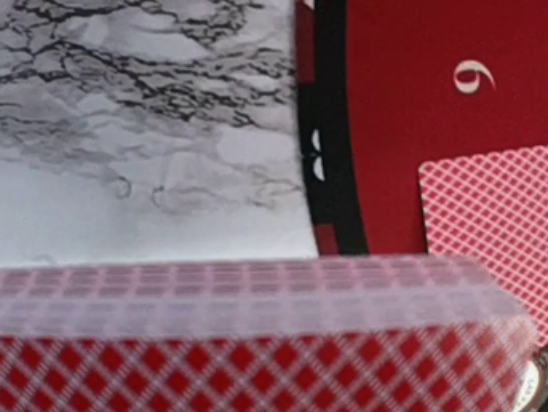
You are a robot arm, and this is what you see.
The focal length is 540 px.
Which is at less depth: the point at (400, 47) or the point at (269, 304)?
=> The point at (269, 304).
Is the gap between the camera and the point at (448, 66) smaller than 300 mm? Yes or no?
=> Yes.
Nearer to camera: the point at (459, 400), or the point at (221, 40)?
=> The point at (459, 400).
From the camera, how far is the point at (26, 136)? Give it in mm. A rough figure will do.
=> 144 mm.
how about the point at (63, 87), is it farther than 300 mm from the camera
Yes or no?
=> No.
